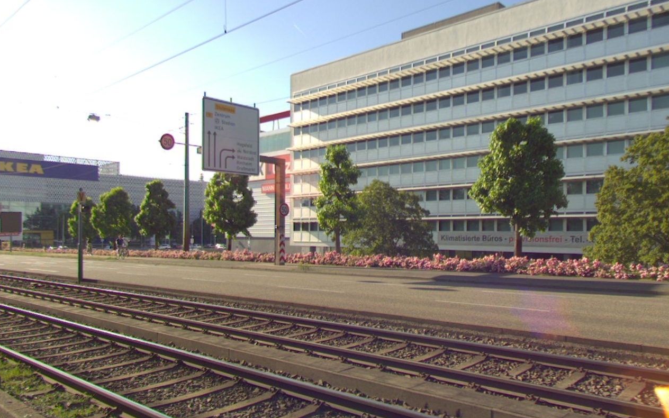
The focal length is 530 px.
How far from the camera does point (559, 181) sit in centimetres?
2280

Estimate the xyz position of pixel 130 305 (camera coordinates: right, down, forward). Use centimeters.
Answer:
(-514, 237, 1341)

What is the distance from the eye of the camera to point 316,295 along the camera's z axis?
1462cm

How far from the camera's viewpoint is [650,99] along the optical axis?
45064 mm

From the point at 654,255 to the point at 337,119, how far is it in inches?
1899

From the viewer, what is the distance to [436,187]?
191ft

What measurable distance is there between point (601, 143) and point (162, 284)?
140ft

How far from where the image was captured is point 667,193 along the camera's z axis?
28.2 metres

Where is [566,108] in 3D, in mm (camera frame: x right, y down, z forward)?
(22106, -9333, 49984)

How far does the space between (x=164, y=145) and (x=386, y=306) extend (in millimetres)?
16463

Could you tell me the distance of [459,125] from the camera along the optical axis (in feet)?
190

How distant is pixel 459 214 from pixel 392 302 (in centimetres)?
4667

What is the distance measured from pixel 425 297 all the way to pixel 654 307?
5283mm

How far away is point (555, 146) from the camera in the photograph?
74.9 feet

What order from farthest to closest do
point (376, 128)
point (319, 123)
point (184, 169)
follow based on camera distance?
1. point (319, 123)
2. point (376, 128)
3. point (184, 169)

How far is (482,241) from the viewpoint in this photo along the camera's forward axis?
55.6 meters

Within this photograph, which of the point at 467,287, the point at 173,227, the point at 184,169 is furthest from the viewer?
the point at 173,227

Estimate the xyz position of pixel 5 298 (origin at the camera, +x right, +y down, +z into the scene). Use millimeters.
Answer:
(-8746, 2310, 14202)

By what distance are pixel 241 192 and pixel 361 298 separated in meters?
25.3

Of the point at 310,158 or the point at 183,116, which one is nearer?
the point at 183,116

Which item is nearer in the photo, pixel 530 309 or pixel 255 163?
pixel 530 309

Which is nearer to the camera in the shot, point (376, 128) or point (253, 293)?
point (253, 293)

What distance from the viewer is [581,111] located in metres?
48.9
